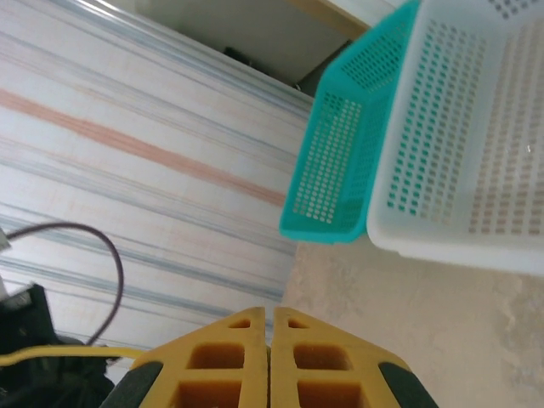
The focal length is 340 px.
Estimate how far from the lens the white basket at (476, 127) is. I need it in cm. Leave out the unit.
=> 40.0
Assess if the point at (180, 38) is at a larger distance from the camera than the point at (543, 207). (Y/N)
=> Y
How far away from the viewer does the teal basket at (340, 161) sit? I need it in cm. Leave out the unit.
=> 65.7
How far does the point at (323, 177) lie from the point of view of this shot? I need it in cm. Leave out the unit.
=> 64.8
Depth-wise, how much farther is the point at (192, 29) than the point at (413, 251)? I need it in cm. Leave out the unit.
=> 300.4
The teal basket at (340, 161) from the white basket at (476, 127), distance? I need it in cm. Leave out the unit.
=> 28.0
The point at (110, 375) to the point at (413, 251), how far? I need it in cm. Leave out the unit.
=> 68.4
